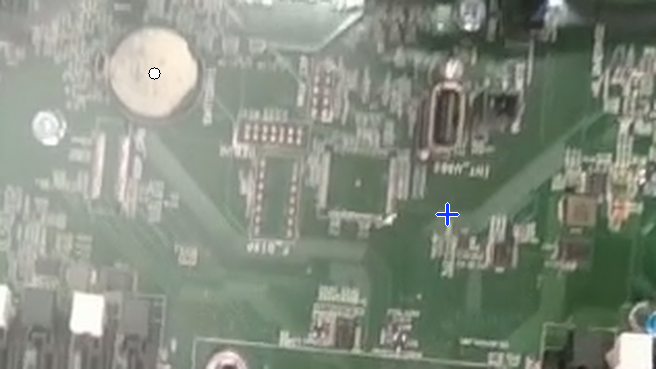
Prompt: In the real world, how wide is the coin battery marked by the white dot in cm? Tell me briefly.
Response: About 2.0 centimeters across.

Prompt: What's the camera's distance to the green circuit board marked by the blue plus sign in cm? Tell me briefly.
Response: 18.9 centimeters, roughly.

